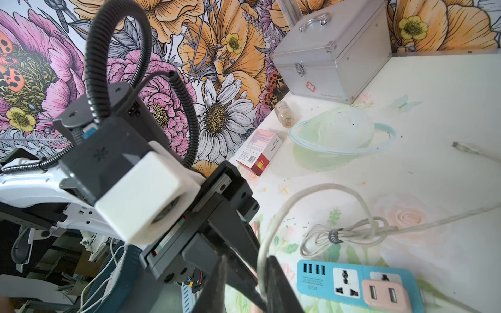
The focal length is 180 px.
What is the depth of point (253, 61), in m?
0.667
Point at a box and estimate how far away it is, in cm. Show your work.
Position in the image: (260, 149)
Opposite edges: (246, 167), (271, 131)
Apparent size = √((271 − 246)² + (167 − 131)²) = 44 px
Actual size ≈ 13.1 cm
Depth = focal length × actual size / apparent size = 180 × 13.1 / 44 = 53.6 cm
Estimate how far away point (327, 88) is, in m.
0.490
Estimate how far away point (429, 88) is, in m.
0.362
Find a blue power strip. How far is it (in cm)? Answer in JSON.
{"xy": [327, 281], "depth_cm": 28.2}
